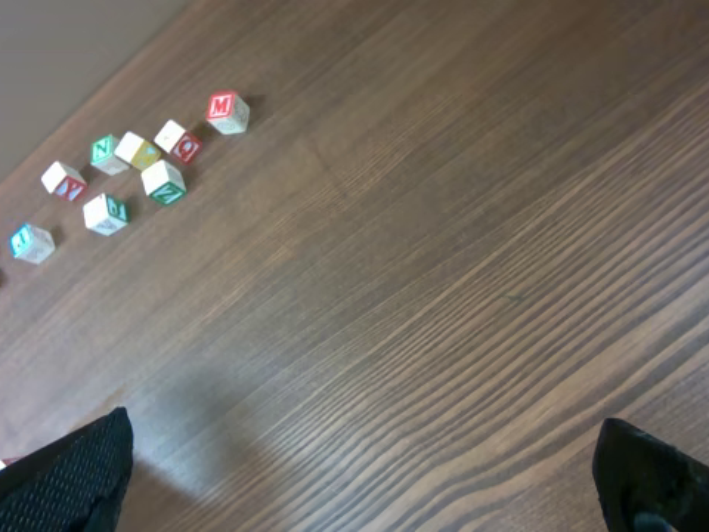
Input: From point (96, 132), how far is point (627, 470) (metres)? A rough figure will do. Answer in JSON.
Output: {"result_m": 0.66}
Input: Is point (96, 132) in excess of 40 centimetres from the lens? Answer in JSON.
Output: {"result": true}
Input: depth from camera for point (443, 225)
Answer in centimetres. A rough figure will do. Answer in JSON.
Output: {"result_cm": 40}
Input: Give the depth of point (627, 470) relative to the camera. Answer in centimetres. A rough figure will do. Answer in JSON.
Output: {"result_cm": 8}
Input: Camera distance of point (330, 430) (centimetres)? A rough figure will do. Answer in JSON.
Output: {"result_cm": 39}
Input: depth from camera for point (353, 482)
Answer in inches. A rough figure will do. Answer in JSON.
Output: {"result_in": 15}
